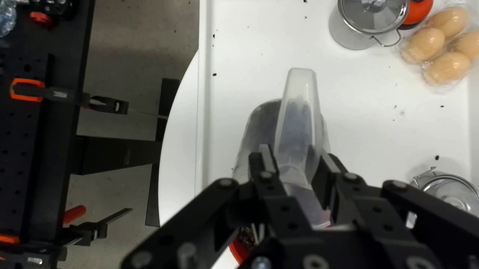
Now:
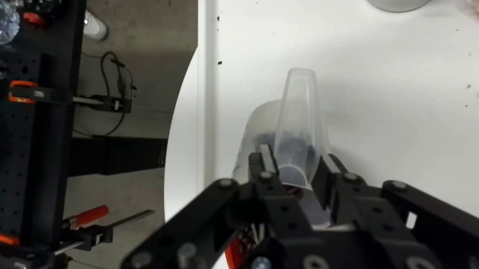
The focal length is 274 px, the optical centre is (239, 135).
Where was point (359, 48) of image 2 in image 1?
[325, 73]
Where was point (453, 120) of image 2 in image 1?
[386, 129]
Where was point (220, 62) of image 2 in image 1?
[214, 74]
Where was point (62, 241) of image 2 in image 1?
[61, 238]
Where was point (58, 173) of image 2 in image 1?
[62, 171]
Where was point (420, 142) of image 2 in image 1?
[366, 144]
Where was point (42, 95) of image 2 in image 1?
[64, 95]
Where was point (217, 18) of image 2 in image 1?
[213, 35]
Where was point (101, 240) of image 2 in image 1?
[97, 236]
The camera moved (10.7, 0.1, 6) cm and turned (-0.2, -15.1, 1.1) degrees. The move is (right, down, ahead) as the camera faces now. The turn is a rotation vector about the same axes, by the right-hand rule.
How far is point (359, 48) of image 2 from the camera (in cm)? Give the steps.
In image 1: (325, 73)
Lens distortion: small
Corrected for the turn = (325, 73) rotated by (0.2, 15.1, -1.1) degrees = (412, 61)
Shift in x = 412 − 359 = 53 px
Pixels from centre = 412 − 239 = 173 px
Depth = (focal length × move right − pixels from centre × move ahead) ÷ shift = (274 × 10.7 − 173 × 6) ÷ 53 = (2931.8 − 1038) ÷ 53 = 1893.8 ÷ 53 = 35.7 cm
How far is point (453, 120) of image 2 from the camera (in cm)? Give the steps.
In image 1: (386, 129)
Lens distortion: small
Corrected for the turn = (386, 129) rotated by (0.2, 15.1, -1.1) degrees = (497, 122)
Shift in x = 497 − 453 = 44 px
Pixels from centre = 497 − 239 = 258 px
Depth = (focal length × move right − pixels from centre × move ahead) ÷ shift = (274 × 10.7 − 258 × 6) ÷ 44 = (2931.8 − 1548) ÷ 44 = 1383.8 ÷ 44 = 31.4 cm
